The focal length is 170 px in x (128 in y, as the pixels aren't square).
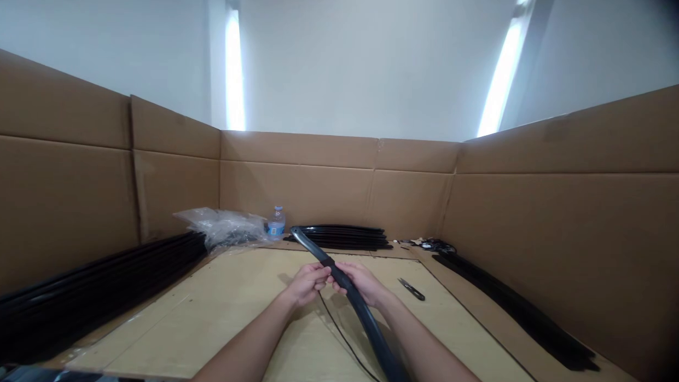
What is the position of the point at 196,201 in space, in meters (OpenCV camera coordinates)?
(-0.597, 0.056, 0.672)

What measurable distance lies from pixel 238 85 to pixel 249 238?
1032mm

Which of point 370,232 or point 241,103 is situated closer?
point 370,232

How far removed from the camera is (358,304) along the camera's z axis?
0.334 metres

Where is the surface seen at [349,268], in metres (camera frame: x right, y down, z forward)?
(0.020, 0.220, 0.372)

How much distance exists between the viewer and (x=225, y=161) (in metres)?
0.770

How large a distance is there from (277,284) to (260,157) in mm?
650

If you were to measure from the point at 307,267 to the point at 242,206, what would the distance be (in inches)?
23.09

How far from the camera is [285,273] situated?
51.0cm

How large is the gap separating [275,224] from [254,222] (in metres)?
0.090

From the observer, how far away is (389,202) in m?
0.833

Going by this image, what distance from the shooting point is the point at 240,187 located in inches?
31.20

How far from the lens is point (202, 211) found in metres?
0.637

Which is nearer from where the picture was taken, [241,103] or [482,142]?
[482,142]

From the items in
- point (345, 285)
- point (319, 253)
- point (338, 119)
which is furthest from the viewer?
point (338, 119)

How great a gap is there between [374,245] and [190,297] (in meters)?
0.628

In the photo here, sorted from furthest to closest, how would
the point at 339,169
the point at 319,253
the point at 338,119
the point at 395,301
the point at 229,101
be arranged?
1. the point at 229,101
2. the point at 339,169
3. the point at 338,119
4. the point at 319,253
5. the point at 395,301

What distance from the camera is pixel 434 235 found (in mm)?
875

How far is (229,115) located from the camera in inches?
34.76

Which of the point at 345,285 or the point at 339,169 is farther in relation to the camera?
the point at 339,169

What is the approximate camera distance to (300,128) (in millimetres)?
694

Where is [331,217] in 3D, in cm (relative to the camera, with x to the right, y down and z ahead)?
(-4.3, 16.7, 82.4)

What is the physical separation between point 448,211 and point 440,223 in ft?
0.293
